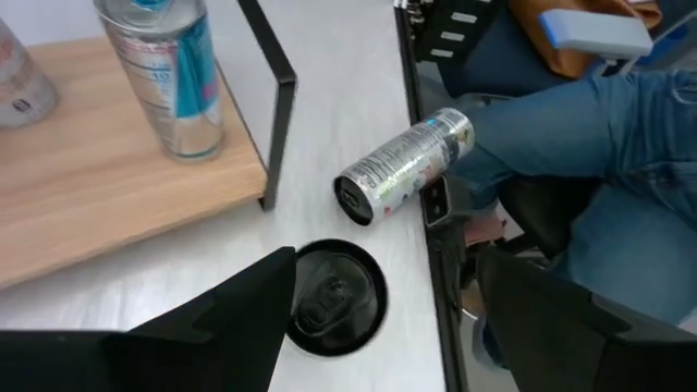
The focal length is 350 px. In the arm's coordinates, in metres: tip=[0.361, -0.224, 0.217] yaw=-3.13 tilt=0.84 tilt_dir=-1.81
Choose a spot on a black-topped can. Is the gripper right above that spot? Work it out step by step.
Black-topped can: at (331, 296)
Going straight down, the gripper lands at: (339, 296)
Gap right in the image ≈ -0.003 m
Gap up in the image ≈ 0.000 m
Image right, in the arm's axes = (cos(yaw), sin(yaw)) = (cos(-3.13), sin(-3.13)) = (-1.000, -0.012)
Image up, in the arm's axes = (-sin(yaw), cos(yaw)) = (0.012, -1.000)
Move = gap right × image right + gap up × image up = -0.003 × (-1.000, -0.012) + 0.000 × (0.012, -1.000) = (0.003, 0.000) m
Goal = tip + move = (0.361, -0.224) + (0.003, 0.000) = (0.364, -0.224) m
Distance to move = √(0.003² + 0.000²) = 0.003 m
Lined up (within 0.02 m)? 0.003 < 0.02, so yes
